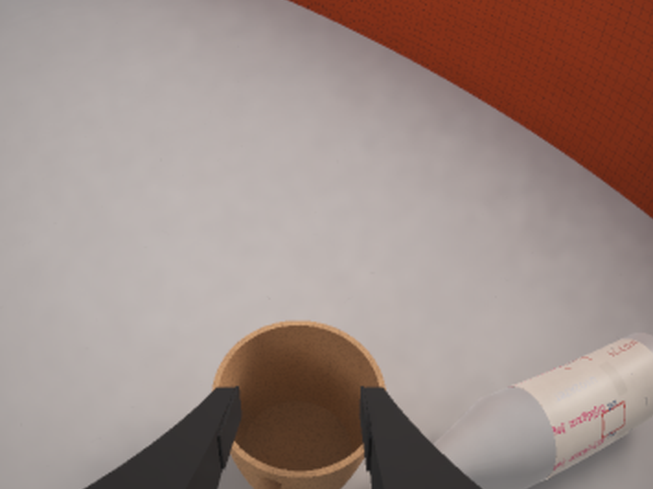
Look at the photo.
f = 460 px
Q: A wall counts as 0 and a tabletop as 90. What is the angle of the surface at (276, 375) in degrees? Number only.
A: 2
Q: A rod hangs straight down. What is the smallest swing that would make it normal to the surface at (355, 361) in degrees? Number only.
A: 89
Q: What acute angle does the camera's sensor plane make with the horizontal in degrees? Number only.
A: 43
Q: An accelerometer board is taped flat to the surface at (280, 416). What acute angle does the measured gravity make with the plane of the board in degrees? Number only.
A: 89
